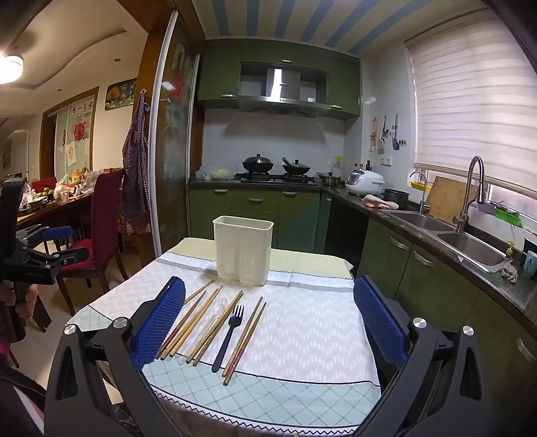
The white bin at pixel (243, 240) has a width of 14cm.
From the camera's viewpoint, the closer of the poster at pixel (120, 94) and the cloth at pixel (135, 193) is the cloth.
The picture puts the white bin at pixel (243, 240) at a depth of 49cm.
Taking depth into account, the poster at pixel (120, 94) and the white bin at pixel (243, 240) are 300cm apart.
